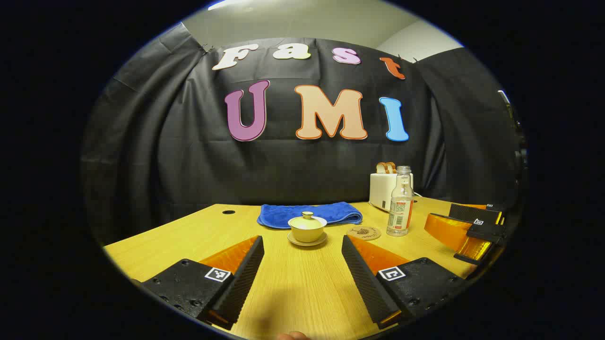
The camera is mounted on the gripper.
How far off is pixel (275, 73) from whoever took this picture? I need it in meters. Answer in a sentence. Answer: The camera is separated from pixel (275, 73) by 0.624m.
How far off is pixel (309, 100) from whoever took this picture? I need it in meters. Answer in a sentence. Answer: The camera is separated from pixel (309, 100) by 0.619m.
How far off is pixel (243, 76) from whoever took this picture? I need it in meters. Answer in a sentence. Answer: The camera is separated from pixel (243, 76) by 0.620m.
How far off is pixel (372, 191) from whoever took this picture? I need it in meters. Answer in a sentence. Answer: The camera is separated from pixel (372, 191) by 0.613m.
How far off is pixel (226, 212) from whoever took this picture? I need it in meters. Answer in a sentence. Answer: The camera is separated from pixel (226, 212) by 0.535m.
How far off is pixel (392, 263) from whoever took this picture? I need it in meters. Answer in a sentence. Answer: The camera is separated from pixel (392, 263) by 0.076m.
